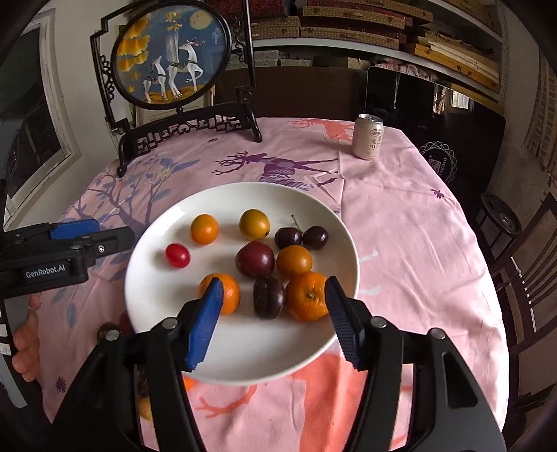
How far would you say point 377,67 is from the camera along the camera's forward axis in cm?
73.7

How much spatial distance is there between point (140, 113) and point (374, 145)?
4.953 feet

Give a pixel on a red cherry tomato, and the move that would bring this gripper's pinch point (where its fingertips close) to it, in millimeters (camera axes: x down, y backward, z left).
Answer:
[178, 256], offset (-4, -92, 110)

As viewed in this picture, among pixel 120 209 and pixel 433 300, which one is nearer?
pixel 433 300

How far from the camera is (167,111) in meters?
1.11

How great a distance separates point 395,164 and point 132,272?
49.8 cm

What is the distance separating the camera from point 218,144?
0.49 meters

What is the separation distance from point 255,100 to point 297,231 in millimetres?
1089

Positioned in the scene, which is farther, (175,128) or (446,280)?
(175,128)

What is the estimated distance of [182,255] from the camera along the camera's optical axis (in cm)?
22.3

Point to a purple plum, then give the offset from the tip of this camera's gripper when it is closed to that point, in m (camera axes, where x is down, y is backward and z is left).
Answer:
(255,260), offset (-0.004, -0.075, 0.021)

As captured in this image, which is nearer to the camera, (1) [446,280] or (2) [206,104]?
(1) [446,280]

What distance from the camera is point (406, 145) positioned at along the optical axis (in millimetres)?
464

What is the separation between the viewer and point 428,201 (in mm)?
300

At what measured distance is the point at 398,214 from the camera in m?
0.29

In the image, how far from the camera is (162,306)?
0.20m

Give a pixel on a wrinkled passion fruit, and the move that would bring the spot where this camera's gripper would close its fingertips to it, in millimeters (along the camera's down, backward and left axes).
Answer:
(269, 297), offset (22, -42, 6)

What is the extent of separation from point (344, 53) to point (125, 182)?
4.036 ft

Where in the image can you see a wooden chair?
[522,271]

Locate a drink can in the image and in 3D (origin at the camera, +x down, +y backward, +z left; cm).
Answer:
[368, 136], at (-18.3, -37.7, -18.8)

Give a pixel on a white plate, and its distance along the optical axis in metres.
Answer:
(244,348), 0.172 metres

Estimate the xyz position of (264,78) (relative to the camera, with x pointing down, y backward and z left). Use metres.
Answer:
(-0.813, -0.962, 0.063)

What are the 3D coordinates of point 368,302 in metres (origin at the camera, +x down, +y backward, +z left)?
(0.080, -0.202, -0.098)
